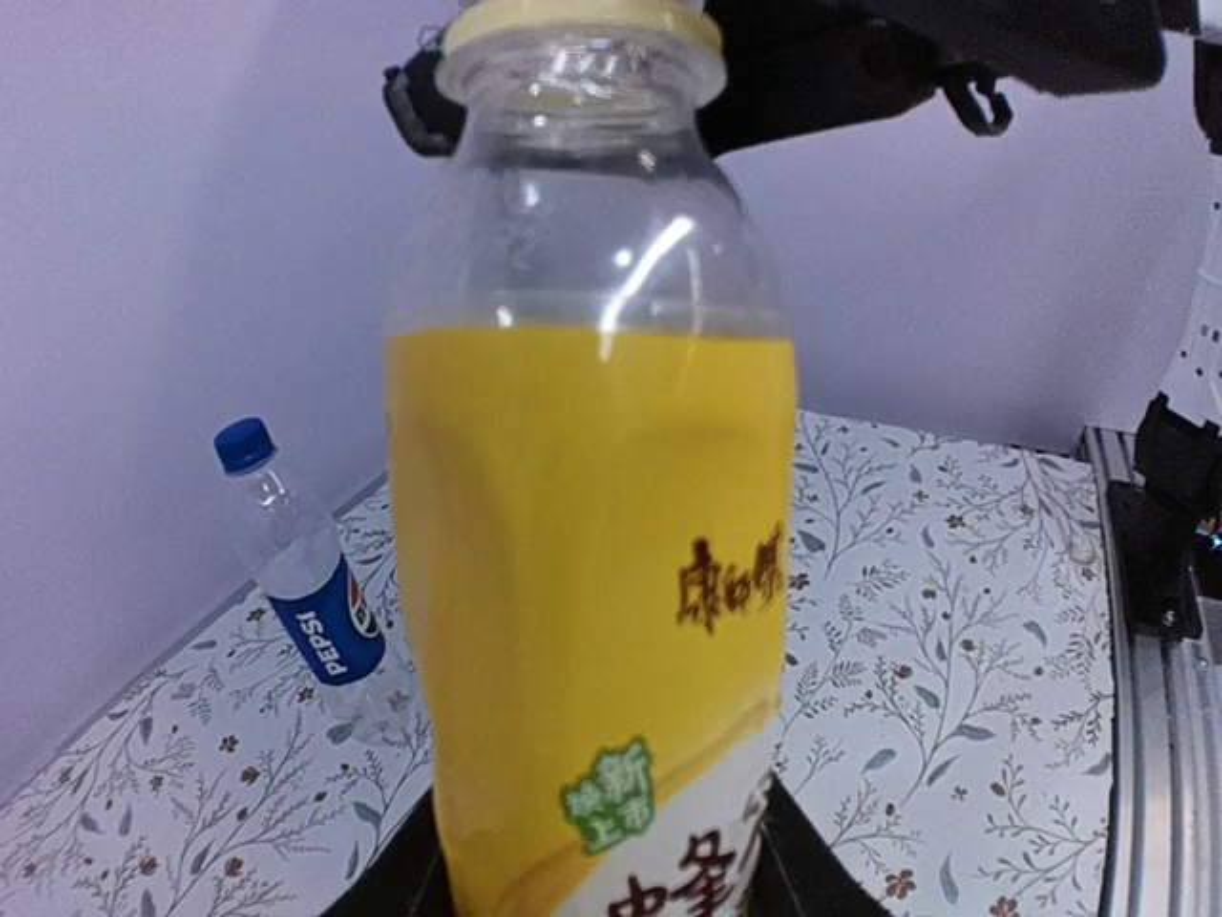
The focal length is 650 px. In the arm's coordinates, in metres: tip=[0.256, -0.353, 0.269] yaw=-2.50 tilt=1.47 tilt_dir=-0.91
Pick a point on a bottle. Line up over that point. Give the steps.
Bottle: pixel (592, 402)
Spot straight below the gripper: (606, 780)
Error right in the picture ~ 0.007 m, ignoring height (the point only appears left of the landing spot because of the viewpoint)
Error up in the picture ~ -0.010 m, ignoring height (the point only appears above the landing spot because of the viewpoint)
Picture right, in the arm's axes = (cos(yaw), sin(yaw)) = (cos(-2.50), sin(-2.50)) = (-0.801, -0.598)
Picture up, in the arm's axes = (-sin(yaw), cos(yaw)) = (0.598, -0.801)
Move = error right * picture right + error up * picture up = 0.007 * (-0.801, -0.598) + (-0.010) * (0.598, -0.801) = (-0.012, 0.004) m
Target = tip + move = (0.256, -0.353) + (-0.012, 0.004) = (0.244, -0.349) m
Length of the move = sqrt((-0.012)**2 + 0.004**2) = 0.013 m
Already lined up (within 0.02 m)? 0.013 < 0.02, so yes
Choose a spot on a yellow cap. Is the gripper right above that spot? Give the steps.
Yellow cap: pixel (482, 27)
Spot straight below the gripper: (606, 780)
Error right in the picture ~ -0.002 m
Error up in the picture ~ 0.022 m
Picture right, in the arm's axes = (cos(yaw), sin(yaw)) = (cos(-2.50), sin(-2.50)) = (-0.801, -0.598)
Picture up, in the arm's axes = (-sin(yaw), cos(yaw)) = (0.598, -0.801)
Move = error right * picture right + error up * picture up = -0.002 * (-0.801, -0.598) + 0.022 * (0.598, -0.801) = (0.015, -0.016) m
Target = tip + move = (0.256, -0.353) + (0.015, -0.016) = (0.271, -0.369) m
Length of the move = sqrt(0.015**2 + (-0.016)**2) = 0.022 m
Lined up (within 0.02 m)? 0.022 >= 0.02, so no
